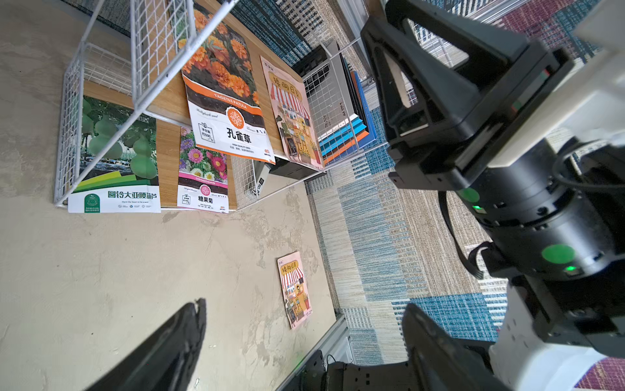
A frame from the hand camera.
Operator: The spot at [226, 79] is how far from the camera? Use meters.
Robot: Approximately 0.245 m.
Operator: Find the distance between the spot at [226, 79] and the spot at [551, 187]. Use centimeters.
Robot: Approximately 28.7 cm.
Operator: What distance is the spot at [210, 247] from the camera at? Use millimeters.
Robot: Approximately 450 mm.
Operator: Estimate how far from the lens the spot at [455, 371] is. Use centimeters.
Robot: Approximately 6.6 cm.
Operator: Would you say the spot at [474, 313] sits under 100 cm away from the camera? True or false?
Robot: True.
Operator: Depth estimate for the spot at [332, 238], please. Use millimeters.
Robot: Approximately 868 mm.
